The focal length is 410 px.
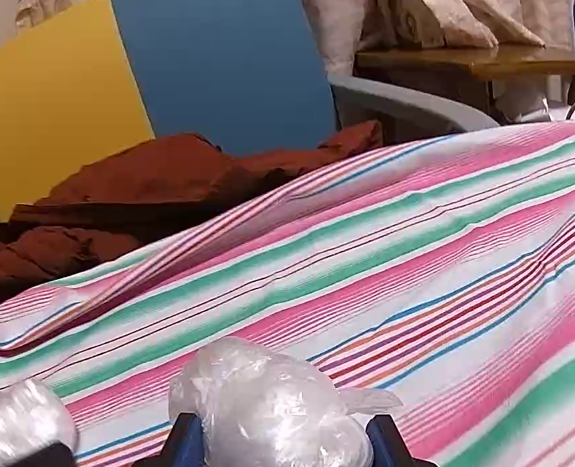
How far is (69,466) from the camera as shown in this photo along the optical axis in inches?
5.37

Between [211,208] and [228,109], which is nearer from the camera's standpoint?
[211,208]

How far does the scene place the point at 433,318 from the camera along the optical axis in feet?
0.613

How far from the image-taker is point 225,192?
0.351 meters

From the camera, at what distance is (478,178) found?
300 millimetres

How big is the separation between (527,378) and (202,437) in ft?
0.426

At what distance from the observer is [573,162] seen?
0.300 m

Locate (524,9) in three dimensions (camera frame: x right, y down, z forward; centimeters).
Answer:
(74.2, -76.6, 102.7)

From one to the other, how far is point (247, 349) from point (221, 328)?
0.096m

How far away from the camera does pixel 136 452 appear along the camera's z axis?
0.500 ft

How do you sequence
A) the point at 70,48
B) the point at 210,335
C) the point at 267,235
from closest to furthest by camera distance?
the point at 210,335 → the point at 267,235 → the point at 70,48

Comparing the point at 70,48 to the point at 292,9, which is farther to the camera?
the point at 292,9

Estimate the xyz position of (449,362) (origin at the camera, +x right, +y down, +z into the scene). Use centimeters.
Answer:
(7.0, 5.3, 16.1)

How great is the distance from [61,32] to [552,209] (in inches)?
34.85

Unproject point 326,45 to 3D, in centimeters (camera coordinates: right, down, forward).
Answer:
(9.5, -47.4, 95.3)

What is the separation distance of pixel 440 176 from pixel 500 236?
0.090 metres

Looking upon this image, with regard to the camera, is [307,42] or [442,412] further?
[307,42]

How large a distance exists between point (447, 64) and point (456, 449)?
30.86 inches

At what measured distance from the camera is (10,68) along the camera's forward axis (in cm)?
67.5

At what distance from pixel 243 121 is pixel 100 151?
0.949ft

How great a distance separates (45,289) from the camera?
254mm

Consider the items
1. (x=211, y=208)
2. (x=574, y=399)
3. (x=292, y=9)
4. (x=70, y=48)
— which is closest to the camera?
(x=574, y=399)

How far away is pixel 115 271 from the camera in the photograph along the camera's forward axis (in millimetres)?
285
